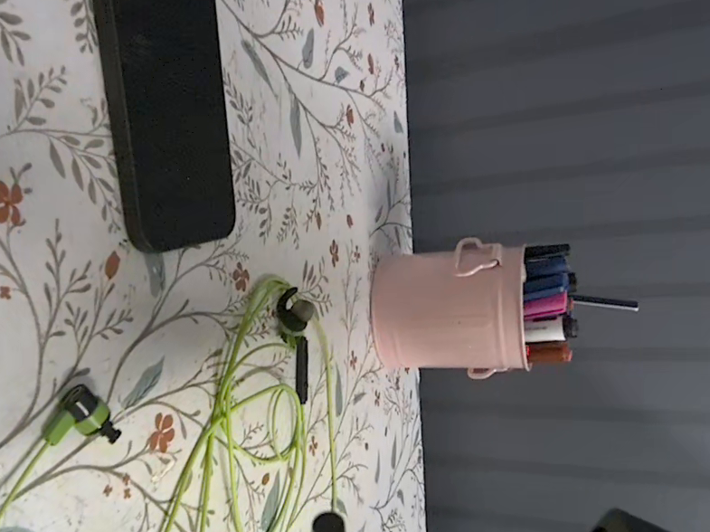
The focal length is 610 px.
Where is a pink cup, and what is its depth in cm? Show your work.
Location: (443, 300)
Opposite edges: (445, 253), (450, 366)
Span in the image = √((450 - 445)² + (366 - 253)²) = 113 px
Real span ≈ 8.4 cm
Depth = focal length × real span / span in the image = 610 × 8.4 / 113 = 45.3 cm
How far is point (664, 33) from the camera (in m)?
0.560
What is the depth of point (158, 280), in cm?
25.0
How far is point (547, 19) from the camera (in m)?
0.601
